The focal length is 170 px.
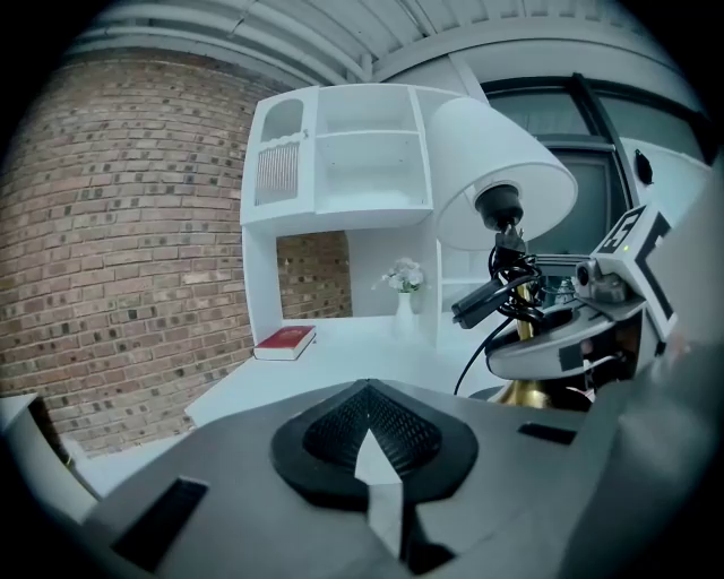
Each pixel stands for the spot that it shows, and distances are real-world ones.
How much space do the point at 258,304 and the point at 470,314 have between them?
710 millimetres

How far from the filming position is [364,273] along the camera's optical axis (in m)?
1.253

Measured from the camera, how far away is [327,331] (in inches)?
31.66

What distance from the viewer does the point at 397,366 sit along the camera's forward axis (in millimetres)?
496

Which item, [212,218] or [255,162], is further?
[212,218]

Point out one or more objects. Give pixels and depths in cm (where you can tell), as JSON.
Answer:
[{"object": "lamp", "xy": [499, 170]}, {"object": "red book", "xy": [285, 342], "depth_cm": 60.2}]

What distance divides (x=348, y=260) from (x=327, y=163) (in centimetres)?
74.5

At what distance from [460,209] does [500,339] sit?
136 millimetres

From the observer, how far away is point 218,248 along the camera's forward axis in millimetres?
645

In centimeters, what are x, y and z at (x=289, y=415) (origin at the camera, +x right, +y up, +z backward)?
(-3.2, -5.3, -6.0)

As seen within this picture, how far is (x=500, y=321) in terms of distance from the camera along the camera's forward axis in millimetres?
553

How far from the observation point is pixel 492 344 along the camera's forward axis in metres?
0.134

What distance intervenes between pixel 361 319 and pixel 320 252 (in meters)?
0.578

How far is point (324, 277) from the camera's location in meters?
1.144

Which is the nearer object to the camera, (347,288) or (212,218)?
(212,218)

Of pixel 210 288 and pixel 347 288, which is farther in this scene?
pixel 347 288

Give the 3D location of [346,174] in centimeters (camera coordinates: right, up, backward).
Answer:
(-8.8, 56.2, -72.5)

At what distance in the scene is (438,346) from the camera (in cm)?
58.1
